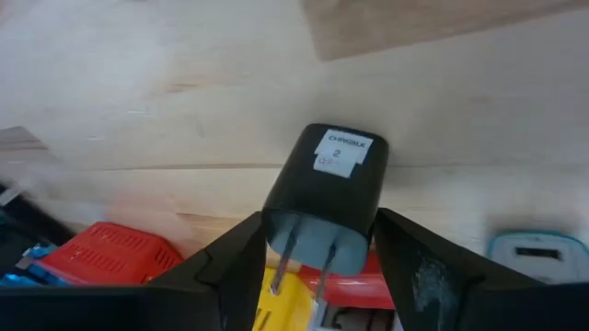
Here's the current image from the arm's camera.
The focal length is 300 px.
Q1. How far off is the black charger at (x=327, y=197) from whoever took this picture (m)?
A1. 0.090

